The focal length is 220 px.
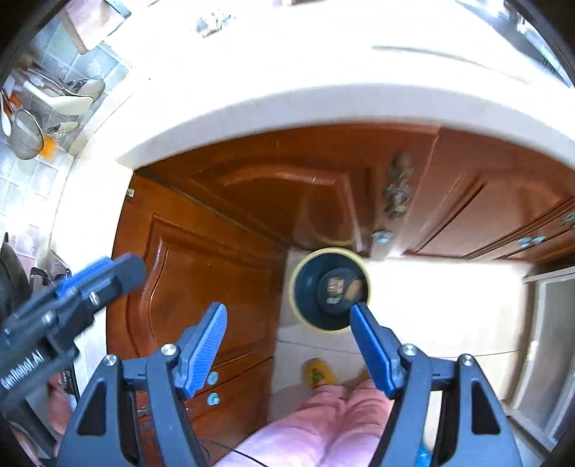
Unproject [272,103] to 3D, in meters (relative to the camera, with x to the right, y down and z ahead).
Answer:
(-0.011, -0.097, 0.127)

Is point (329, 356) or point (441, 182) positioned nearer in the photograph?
point (441, 182)

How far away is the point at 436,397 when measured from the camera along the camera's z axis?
1.905 ft

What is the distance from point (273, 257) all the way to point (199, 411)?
52.7 cm

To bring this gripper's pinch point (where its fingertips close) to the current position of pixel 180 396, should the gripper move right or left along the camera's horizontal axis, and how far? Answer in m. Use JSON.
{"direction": "left", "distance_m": 0.040}

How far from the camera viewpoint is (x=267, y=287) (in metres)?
0.721

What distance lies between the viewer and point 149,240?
0.292 metres

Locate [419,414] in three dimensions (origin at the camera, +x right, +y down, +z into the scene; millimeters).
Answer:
(39, 50, 42)

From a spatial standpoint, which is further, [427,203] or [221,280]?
[221,280]

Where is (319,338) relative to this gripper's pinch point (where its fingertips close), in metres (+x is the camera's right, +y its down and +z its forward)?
(0.121, 0.311, 0.659)

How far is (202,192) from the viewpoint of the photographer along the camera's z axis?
345 mm

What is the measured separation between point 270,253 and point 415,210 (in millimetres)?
502

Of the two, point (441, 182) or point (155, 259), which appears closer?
point (441, 182)

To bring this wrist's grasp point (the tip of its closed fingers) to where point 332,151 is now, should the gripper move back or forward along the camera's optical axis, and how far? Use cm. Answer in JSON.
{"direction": "forward", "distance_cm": 5.1}

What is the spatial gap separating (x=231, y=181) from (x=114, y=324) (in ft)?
0.868

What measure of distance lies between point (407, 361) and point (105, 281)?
0.141m

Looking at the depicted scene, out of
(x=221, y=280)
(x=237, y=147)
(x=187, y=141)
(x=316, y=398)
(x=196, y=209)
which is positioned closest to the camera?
(x=187, y=141)

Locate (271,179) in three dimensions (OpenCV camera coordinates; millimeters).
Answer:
(-21, -85, 267)

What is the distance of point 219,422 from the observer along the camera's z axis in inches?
17.04

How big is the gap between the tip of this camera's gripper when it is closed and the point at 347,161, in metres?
0.144

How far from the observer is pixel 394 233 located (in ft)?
1.235

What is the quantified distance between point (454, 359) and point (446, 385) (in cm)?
88.6

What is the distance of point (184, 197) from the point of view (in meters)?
0.349

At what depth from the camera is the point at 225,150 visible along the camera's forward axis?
0.206 meters

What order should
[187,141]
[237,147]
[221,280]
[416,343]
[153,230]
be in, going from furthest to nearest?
[416,343]
[221,280]
[153,230]
[237,147]
[187,141]

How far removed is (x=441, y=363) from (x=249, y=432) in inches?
33.56

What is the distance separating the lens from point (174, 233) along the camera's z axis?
1.128 ft
